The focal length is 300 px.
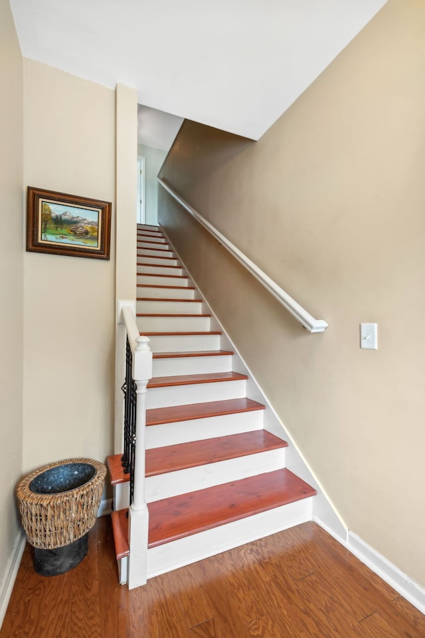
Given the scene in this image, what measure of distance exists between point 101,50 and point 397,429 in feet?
7.01

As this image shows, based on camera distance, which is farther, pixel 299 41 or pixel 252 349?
pixel 252 349

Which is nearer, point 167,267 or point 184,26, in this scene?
point 184,26

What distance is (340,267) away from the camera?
1.45 metres

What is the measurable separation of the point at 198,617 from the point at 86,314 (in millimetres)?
1375

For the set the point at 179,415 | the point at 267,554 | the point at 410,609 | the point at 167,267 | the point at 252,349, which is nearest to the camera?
the point at 410,609

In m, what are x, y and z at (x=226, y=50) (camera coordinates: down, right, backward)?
(-1.26, 0.06, -1.41)

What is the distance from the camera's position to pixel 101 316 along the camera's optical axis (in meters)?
1.67

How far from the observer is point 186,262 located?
140 inches

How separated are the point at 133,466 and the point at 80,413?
52 centimetres

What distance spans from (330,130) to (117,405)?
5.93 ft

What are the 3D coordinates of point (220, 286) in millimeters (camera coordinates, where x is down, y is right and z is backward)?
(-291, 68, -2678)

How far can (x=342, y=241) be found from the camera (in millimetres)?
1443

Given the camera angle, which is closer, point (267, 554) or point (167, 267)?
point (267, 554)

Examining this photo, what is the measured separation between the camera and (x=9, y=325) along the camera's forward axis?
4.16 feet

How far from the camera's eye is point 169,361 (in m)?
2.17

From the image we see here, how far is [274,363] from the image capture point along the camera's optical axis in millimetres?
1943

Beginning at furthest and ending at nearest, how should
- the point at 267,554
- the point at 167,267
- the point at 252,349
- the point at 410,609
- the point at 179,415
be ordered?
the point at 167,267 > the point at 252,349 > the point at 179,415 > the point at 267,554 > the point at 410,609

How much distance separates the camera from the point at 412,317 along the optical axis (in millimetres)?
1154

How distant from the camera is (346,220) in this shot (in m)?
1.42

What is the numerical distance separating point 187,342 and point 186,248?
57.7 inches

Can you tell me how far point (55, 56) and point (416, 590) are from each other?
2791mm

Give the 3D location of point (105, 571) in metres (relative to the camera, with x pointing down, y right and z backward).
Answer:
(1.08, -0.46, -1.29)
